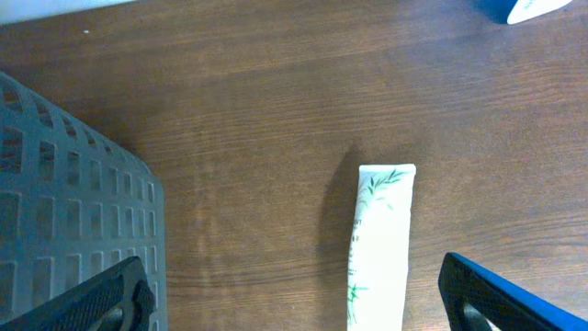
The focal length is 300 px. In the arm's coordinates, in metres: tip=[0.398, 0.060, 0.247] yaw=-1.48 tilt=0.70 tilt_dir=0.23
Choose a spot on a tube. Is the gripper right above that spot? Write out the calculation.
Tube: pixel (378, 251)
Spot straight below the gripper: (320, 248)
Gap right in the image ≈ 0.060 m
Gap up in the image ≈ -0.001 m
Image right, in the arm's axes = (cos(yaw), sin(yaw)) = (cos(-1.48), sin(-1.48)) = (0.091, -0.996)
Image up, in the arm's axes = (-sin(yaw), cos(yaw)) = (0.996, 0.091)
Move = gap right * image right + gap up * image up = 0.060 * (0.091, -0.996) + (-0.001) * (0.996, 0.091) = (0.004, -0.060) m
Target = tip + move = (0.398, 0.060) + (0.004, -0.060) = (0.402, 0.000) m
Length of the move = sqrt(0.004^2 + (-0.060)^2) = 0.060 m
Lined up (within 0.02 m)? 0.060 >= 0.02, so no
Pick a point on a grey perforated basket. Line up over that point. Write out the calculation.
Grey perforated basket: pixel (83, 191)
Spot straight below the gripper: (320, 248)
Gap right in the image ≈ -0.168 m
Gap up in the image ≈ 0.041 m
Image right, in the arm's axes = (cos(yaw), sin(yaw)) = (cos(-1.48), sin(-1.48)) = (0.091, -0.996)
Image up, in the arm's axes = (-sin(yaw), cos(yaw)) = (0.996, 0.091)
Move = gap right * image right + gap up * image up = -0.168 * (0.091, -0.996) + 0.041 * (0.996, 0.091) = (0.026, 0.171) m
Target = tip + move = (0.398, 0.060) + (0.026, 0.171) = (0.424, 0.231) m
Length of the move = sqrt(0.026^2 + 0.171^2) = 0.173 m
Lined up before moving (within 0.02 m)? 0.173 >= 0.02, so no
